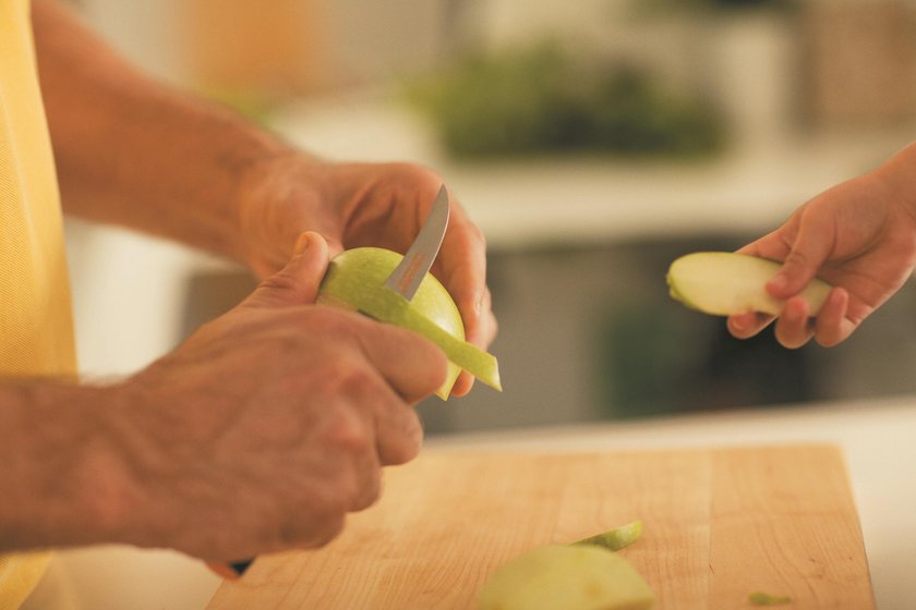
The knife located at (399, 285) is how far from the camera?
A: 19 centimeters
B: 36 centimeters
C: 70 centimeters

C

At what distance from the camera does pixel (266, 450) appear?
A: 27 centimeters
B: 41 centimeters
C: 61 centimeters
D: 92 centimeters

C

Range to pixel (755, 517)?
A: 51 centimeters
B: 122 centimeters
C: 79 centimeters
D: 33 centimeters

C

If I'm looking through this camera, how far away is pixel (60, 434)?
A: 132 centimeters
B: 60 centimeters

B

